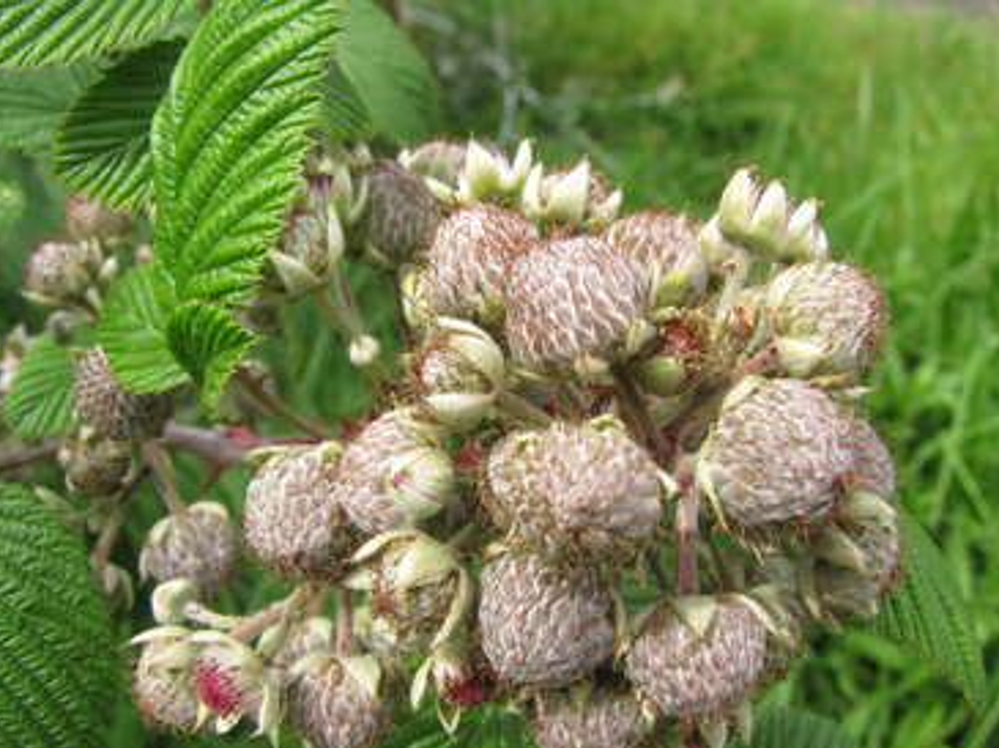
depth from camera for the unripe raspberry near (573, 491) 12.4 centimeters.
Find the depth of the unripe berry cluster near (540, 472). 12.6 centimeters.
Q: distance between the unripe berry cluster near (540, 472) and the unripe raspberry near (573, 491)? 0.3 centimeters.
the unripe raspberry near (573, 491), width 1.3 centimeters.
